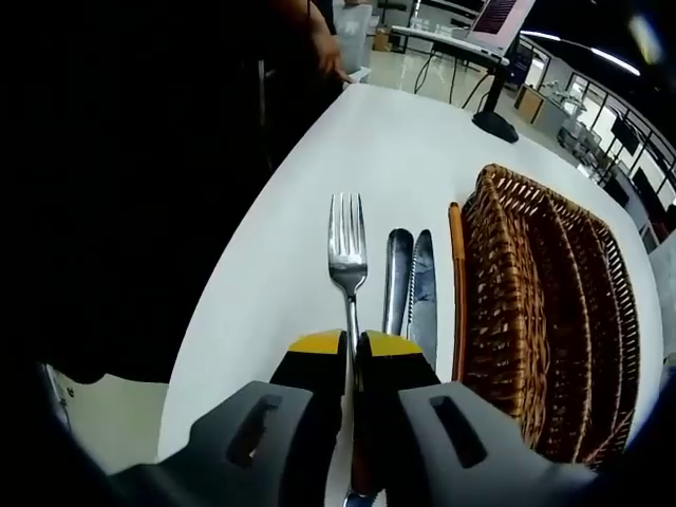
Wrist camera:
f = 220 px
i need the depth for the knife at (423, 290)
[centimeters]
14.3
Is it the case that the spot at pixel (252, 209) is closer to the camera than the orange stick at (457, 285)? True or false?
False
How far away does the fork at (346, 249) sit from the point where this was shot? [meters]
0.159
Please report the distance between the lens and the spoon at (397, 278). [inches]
5.9
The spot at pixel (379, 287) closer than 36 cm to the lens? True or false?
True
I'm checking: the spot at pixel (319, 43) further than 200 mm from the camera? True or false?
True
